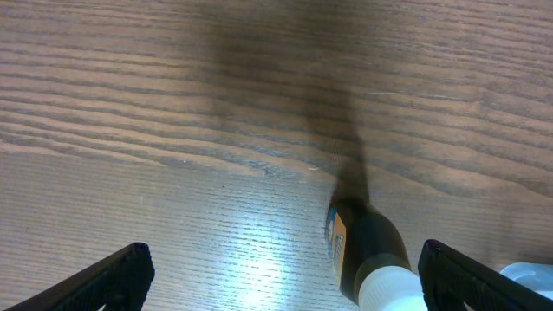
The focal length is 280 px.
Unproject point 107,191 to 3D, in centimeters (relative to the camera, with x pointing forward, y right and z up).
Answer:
(21.8, -13.1, -2.8)

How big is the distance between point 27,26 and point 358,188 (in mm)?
276

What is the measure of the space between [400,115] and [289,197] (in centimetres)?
10.3

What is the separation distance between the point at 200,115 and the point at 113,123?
0.067 metres

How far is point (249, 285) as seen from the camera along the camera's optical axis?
0.220m

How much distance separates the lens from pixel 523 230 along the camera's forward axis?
21.1cm

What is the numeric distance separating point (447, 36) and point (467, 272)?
19.1 centimetres

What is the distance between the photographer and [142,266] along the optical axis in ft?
0.296

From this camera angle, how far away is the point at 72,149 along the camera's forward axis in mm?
216

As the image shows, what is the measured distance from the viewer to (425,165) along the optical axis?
20.9 cm

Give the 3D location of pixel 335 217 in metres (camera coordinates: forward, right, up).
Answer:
(0.185, 0.039, -0.040)

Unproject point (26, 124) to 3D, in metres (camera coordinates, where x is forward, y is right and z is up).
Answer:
(0.216, -0.192, 0.024)

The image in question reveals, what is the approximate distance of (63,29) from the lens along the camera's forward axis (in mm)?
210

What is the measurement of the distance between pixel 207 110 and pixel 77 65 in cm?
10.4

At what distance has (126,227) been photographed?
0.720ft

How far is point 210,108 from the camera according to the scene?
211mm

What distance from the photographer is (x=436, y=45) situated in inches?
7.99

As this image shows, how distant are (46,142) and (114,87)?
0.227 ft
